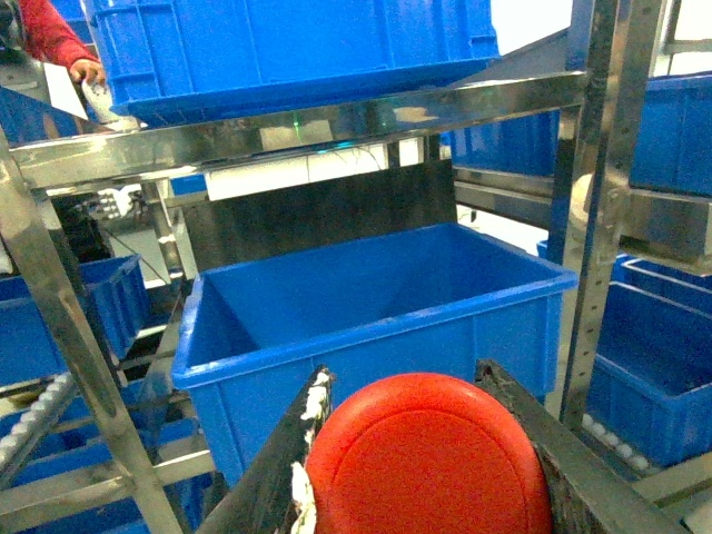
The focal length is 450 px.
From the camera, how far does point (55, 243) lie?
0.441 metres

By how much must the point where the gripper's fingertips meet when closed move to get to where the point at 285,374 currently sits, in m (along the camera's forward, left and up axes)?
(0.357, 0.092, -0.076)

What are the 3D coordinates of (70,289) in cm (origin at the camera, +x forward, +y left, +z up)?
(45.5, 30.2, -1.2)

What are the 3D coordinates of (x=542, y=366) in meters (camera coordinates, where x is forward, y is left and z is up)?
(0.561, -0.218, -0.111)

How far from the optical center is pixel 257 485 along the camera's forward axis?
0.063m

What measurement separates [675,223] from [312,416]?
27.68 inches

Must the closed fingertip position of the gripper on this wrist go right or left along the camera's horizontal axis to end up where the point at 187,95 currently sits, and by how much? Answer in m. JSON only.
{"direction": "left", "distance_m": 0.175}

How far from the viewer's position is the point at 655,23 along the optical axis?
55.1 cm

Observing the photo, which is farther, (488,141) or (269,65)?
(488,141)

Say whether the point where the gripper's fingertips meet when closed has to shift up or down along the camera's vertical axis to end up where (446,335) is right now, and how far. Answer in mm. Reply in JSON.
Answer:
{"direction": "down", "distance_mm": 41}

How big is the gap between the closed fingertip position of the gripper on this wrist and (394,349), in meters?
0.389

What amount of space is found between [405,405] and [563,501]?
26mm

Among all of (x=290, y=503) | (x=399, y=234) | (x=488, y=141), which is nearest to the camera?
(x=290, y=503)

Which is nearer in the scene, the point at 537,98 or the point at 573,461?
the point at 573,461

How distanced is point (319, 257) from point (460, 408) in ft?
2.357

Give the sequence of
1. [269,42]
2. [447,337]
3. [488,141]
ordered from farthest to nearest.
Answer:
[488,141]
[447,337]
[269,42]

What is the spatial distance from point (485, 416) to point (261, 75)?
0.437 metres

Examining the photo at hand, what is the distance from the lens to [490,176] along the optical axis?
3.522 ft

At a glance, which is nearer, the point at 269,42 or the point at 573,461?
the point at 573,461

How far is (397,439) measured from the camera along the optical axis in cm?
6.8

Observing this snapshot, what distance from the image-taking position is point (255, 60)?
0.421m

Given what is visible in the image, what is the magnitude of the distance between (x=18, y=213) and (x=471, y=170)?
96.6cm

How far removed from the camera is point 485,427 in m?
0.069

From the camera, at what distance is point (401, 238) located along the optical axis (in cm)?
80.9

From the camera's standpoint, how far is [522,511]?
0.070 m

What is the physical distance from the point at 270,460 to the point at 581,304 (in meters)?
0.779

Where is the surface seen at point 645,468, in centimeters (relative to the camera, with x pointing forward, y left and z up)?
(86.6, -53.8, -37.1)
